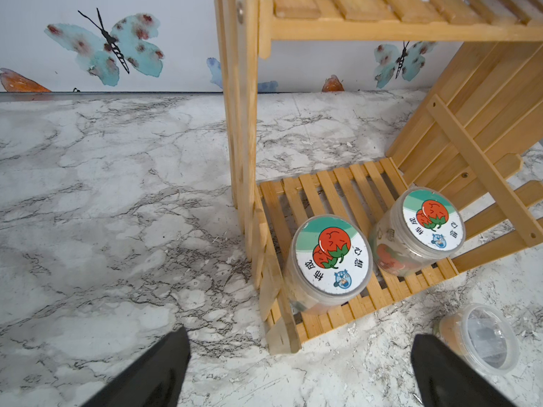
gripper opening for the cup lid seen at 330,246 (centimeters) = 7.7
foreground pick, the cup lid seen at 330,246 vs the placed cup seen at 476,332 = cup lid
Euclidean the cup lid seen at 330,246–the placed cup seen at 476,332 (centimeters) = 20.5
